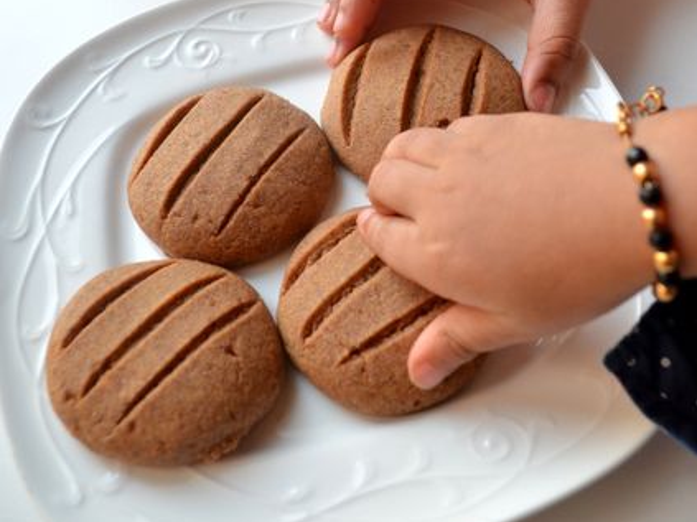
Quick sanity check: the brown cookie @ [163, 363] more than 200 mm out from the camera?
yes

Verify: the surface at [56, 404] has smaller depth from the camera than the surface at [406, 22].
yes

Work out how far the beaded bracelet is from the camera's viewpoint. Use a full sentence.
The beaded bracelet is at a depth of 311 mm.

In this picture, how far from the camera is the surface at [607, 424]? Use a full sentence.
The surface at [607, 424] sits 341 mm from the camera.

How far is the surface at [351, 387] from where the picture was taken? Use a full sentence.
The distance from the camera to the surface at [351, 387] is 348 mm.

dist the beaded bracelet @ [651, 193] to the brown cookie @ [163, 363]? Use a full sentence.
Taking depth into account, the beaded bracelet @ [651, 193] and the brown cookie @ [163, 363] are 136 mm apart.

